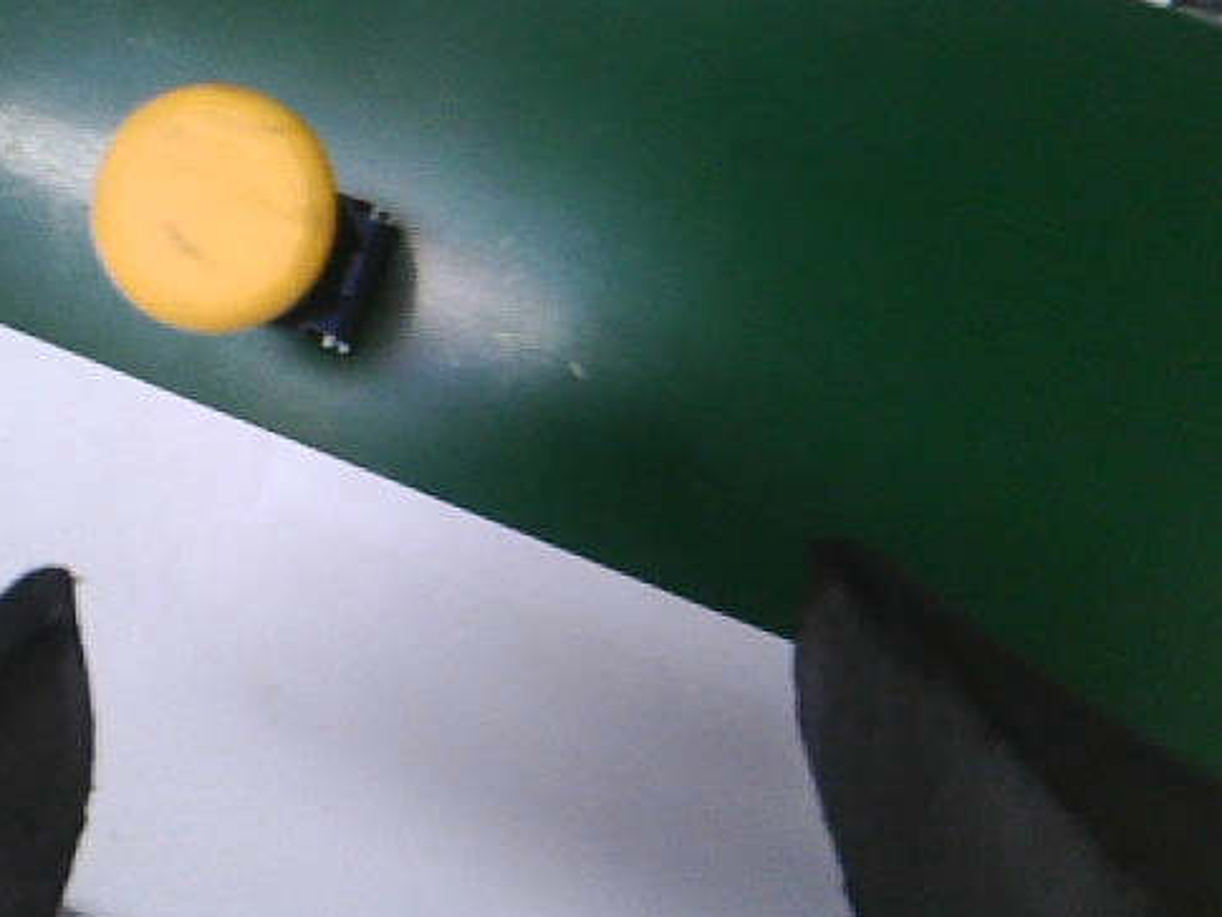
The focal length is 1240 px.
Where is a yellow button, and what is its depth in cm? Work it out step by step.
Location: (218, 195)
Edges: (94, 208), (337, 208)
Size in the image = 337 - 94 = 243 px
Physical size ≈ 3.7 cm
Depth = focal length × physical size / size in the image = 1240 × 3.7 / 243 = 18.9 cm
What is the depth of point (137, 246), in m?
0.19
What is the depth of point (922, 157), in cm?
25.3
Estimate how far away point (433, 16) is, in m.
0.26
